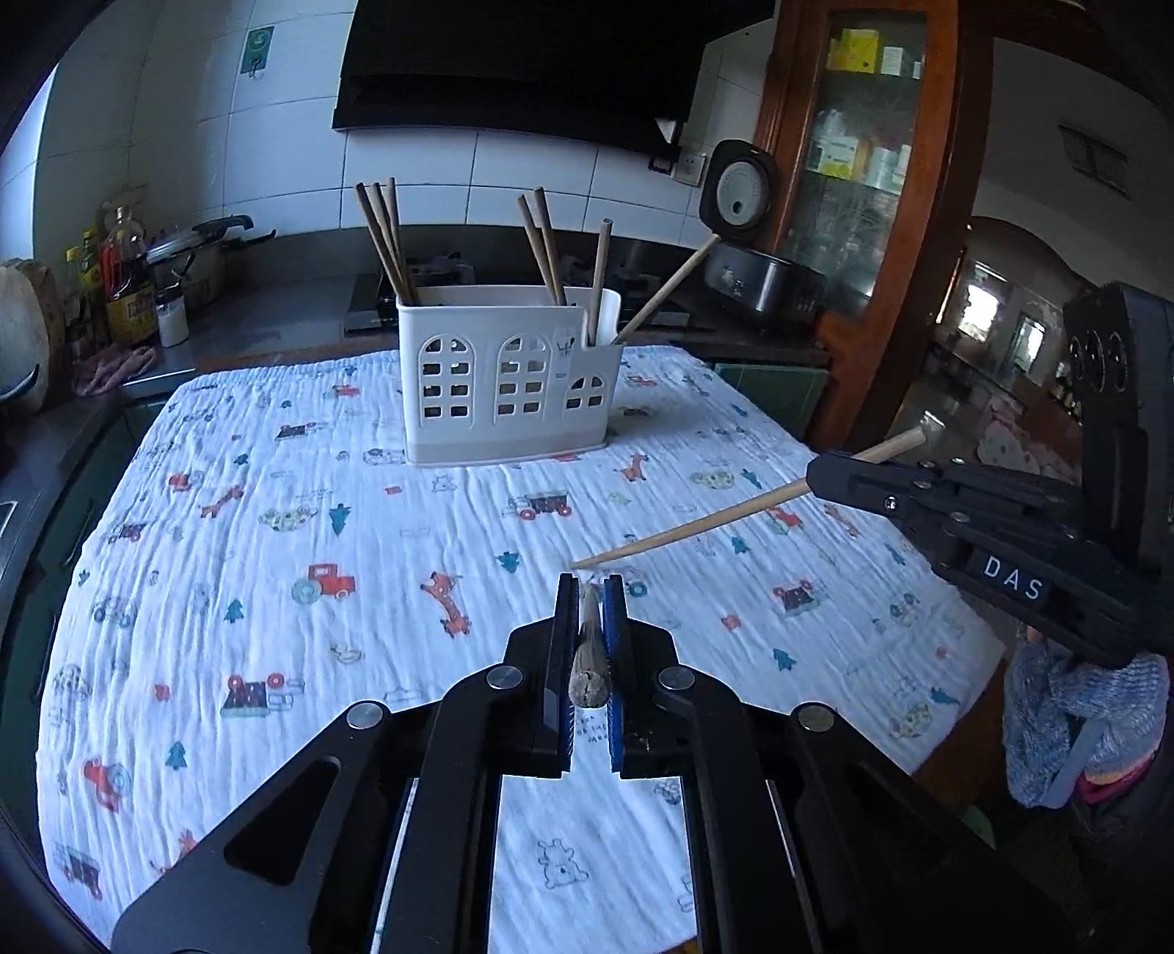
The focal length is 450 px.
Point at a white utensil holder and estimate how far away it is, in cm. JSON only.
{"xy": [507, 381], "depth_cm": 35.5}
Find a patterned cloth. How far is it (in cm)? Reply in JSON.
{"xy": [294, 528], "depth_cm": 28.5}
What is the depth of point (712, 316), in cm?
103.4
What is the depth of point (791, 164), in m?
1.037
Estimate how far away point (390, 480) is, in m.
0.351
